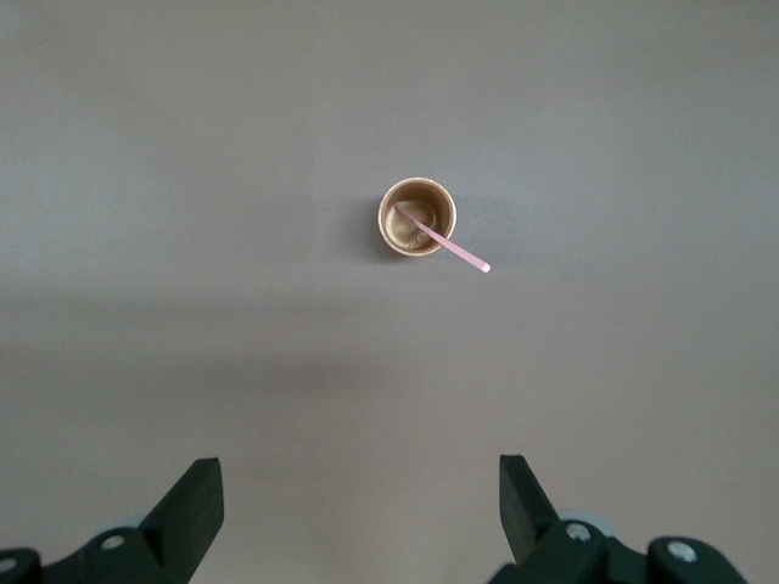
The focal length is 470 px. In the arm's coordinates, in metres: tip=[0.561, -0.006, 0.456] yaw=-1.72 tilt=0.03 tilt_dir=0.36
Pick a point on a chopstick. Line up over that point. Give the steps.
Chopstick: pixel (444, 241)
Where the gripper would land: (387, 309)
Error right in the picture ≈ 0.062 m
Error up in the picture ≈ 0.085 m
Picture right, in the arm's axes = (cos(yaw), sin(yaw)) = (cos(-1.72), sin(-1.72)) = (-0.149, -0.989)
Picture up, in the arm's axes = (-sin(yaw), cos(yaw)) = (0.989, -0.149)
Move = error right · picture right + error up · picture up = 0.062 · (-0.149, -0.989) + 0.085 · (0.989, -0.149) = (0.075, -0.074) m
Goal = tip + move = (0.561, -0.006) + (0.075, -0.074) = (0.636, -0.080) m
Length of the move = √(0.075² + (-0.074)²) = 0.105 m
Lined up already (within 0.02 m)? 0.105 ≥ 0.02, so no
